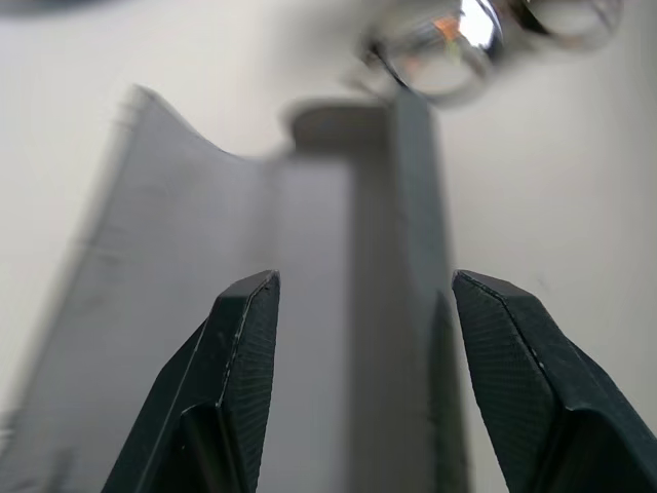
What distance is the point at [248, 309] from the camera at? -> 7.6 centimetres
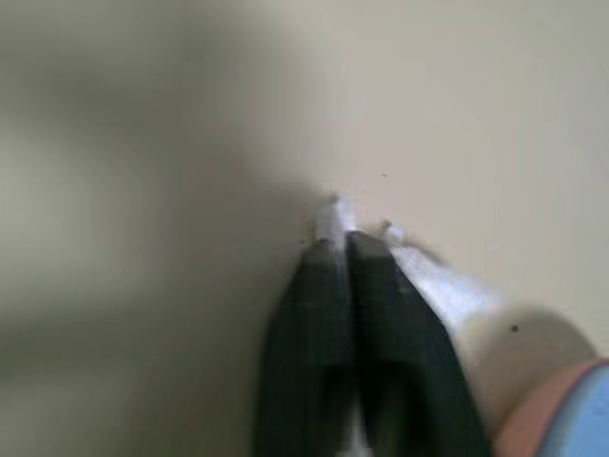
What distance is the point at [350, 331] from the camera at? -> 6.7 centimetres
